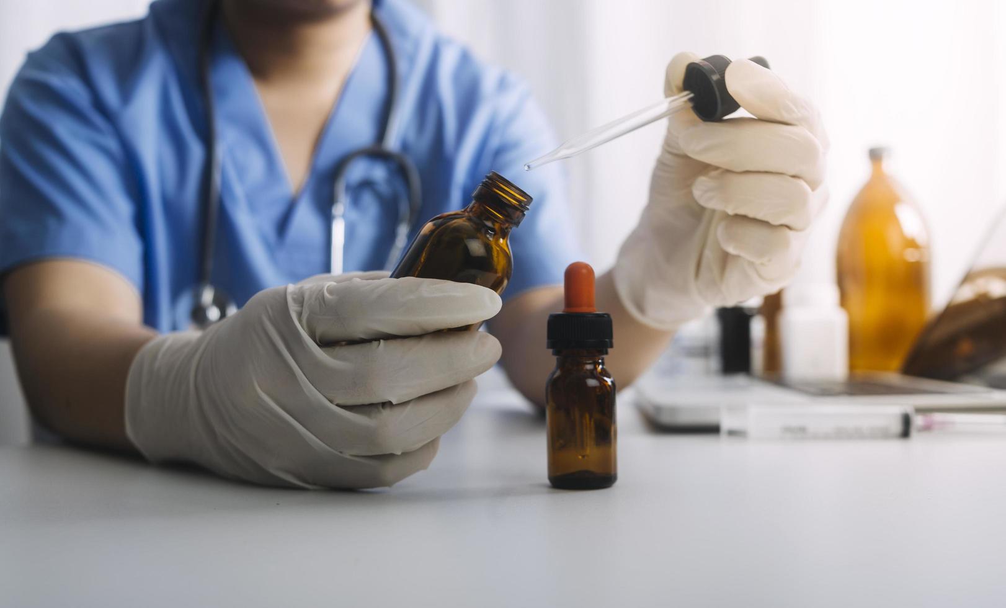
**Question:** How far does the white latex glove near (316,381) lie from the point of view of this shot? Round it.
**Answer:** about 40 cm

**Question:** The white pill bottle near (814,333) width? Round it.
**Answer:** about 5 cm

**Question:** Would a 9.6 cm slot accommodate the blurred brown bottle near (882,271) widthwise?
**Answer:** yes

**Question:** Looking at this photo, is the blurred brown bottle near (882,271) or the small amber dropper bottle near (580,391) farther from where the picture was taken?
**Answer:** the blurred brown bottle

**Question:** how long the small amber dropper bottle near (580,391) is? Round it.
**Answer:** about 8 cm

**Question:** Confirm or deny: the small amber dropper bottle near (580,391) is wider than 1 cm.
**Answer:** yes

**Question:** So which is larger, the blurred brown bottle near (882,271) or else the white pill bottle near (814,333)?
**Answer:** the blurred brown bottle

